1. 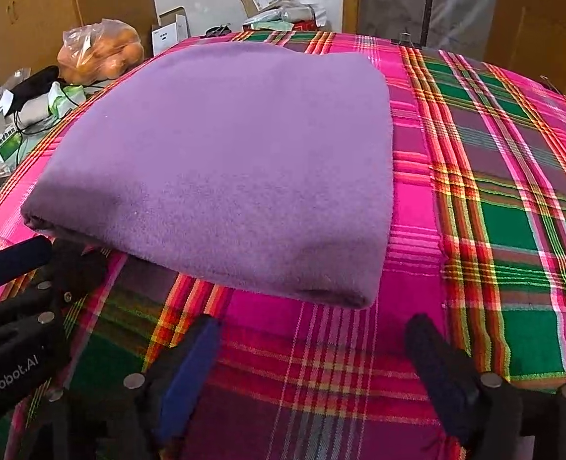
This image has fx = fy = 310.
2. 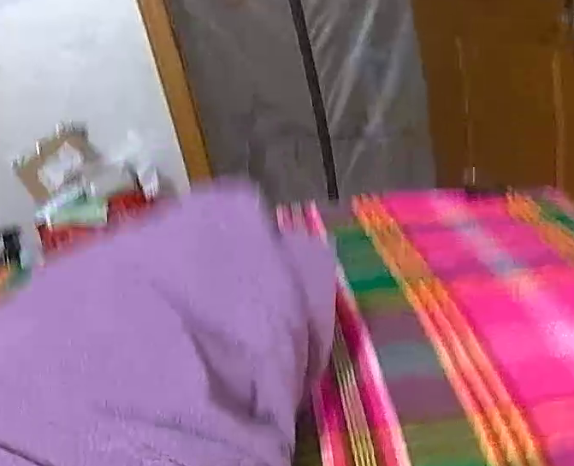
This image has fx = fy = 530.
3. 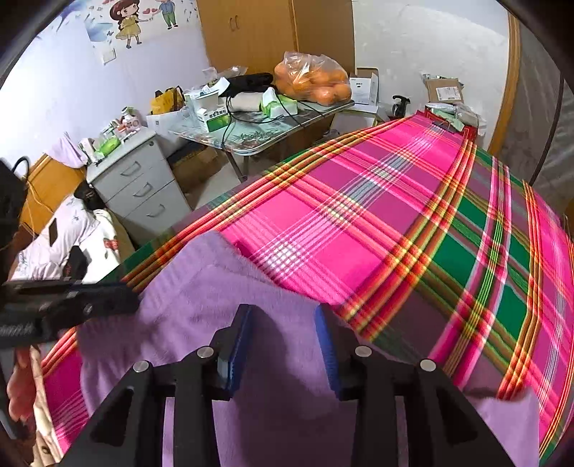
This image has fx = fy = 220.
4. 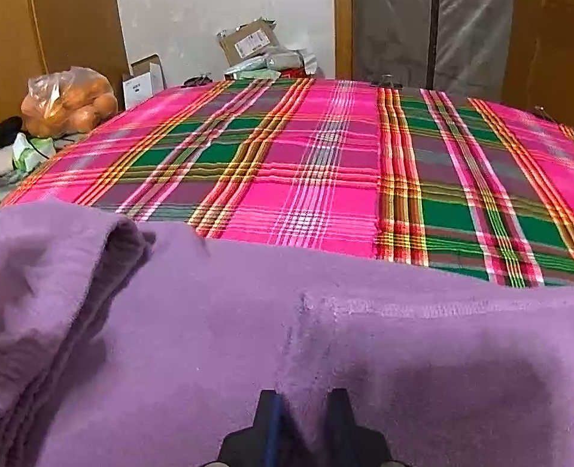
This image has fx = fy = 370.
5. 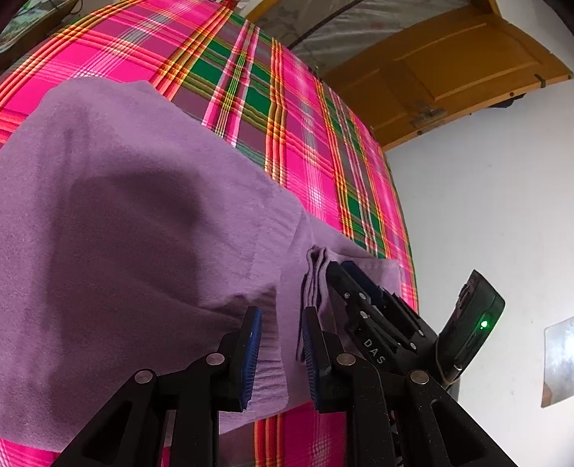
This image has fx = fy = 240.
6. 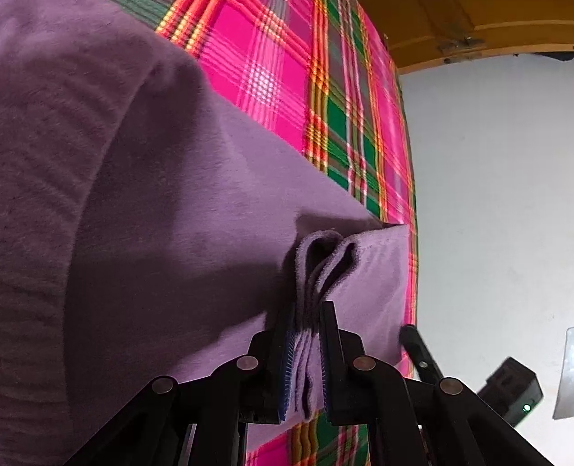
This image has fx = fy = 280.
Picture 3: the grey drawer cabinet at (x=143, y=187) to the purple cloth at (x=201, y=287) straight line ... 110.0 centimeters
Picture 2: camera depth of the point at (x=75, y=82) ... 139.8 centimeters
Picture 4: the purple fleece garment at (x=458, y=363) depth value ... 11.7 centimeters
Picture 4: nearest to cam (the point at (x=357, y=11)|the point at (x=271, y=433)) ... The point at (x=271, y=433)
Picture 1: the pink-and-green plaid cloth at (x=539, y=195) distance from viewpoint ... 16.1 centimeters
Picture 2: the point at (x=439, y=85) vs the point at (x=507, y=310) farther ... The point at (x=439, y=85)
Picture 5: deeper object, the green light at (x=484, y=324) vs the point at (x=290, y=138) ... The point at (x=290, y=138)
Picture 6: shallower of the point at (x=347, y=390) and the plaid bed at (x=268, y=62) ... The point at (x=347, y=390)
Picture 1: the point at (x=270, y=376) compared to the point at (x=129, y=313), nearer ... The point at (x=270, y=376)
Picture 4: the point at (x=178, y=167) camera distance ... 33.6 centimeters
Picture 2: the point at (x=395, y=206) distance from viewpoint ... 51.2 centimeters
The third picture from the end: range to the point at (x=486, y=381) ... 11.0 centimeters
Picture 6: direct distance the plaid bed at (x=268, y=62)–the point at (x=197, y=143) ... 11.8 centimeters
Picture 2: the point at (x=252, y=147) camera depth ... 181.9 centimeters
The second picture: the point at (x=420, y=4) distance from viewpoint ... 160.9 centimeters
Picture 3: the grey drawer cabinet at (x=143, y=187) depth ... 92.3 centimeters
